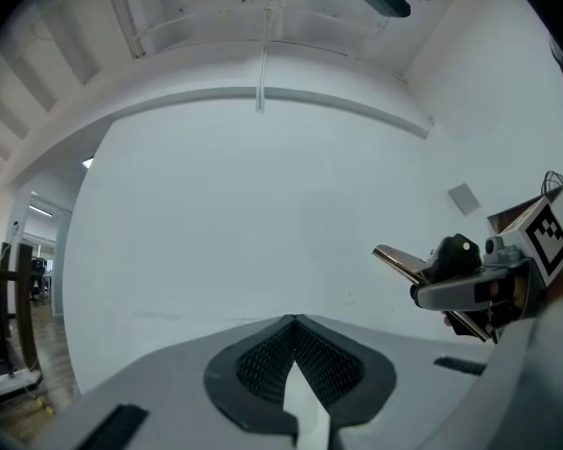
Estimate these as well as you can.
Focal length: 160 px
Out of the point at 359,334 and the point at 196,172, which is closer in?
The point at 359,334.
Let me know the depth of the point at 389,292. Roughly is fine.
53 centimeters.
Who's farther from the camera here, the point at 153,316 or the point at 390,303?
The point at 390,303.
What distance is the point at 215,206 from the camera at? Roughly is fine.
56 centimeters.
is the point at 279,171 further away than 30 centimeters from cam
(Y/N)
Y.
